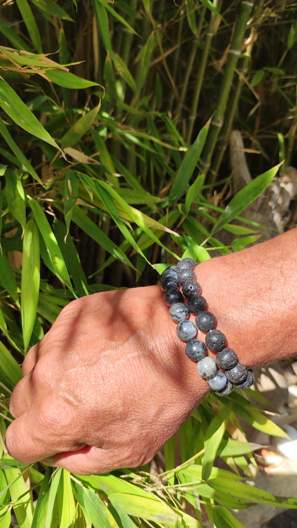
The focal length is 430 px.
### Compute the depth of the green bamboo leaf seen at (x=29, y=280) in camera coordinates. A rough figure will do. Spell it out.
Twenty-eight centimetres

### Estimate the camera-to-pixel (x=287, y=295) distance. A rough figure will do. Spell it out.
Twenty-two centimetres

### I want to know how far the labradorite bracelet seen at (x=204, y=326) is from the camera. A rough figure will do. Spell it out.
Twenty-two centimetres

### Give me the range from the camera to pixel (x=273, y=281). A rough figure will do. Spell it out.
Twenty-two centimetres

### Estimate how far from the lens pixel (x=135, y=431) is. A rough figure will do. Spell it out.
Twenty-three centimetres

